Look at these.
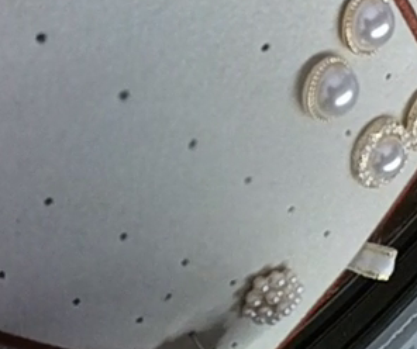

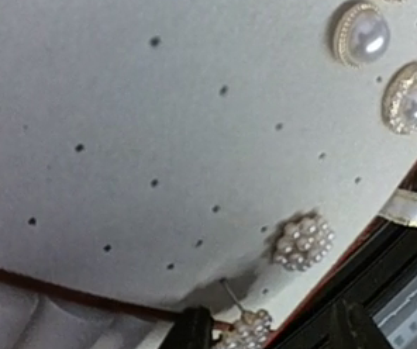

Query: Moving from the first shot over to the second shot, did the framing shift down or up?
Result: Down
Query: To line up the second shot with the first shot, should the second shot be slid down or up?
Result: Down
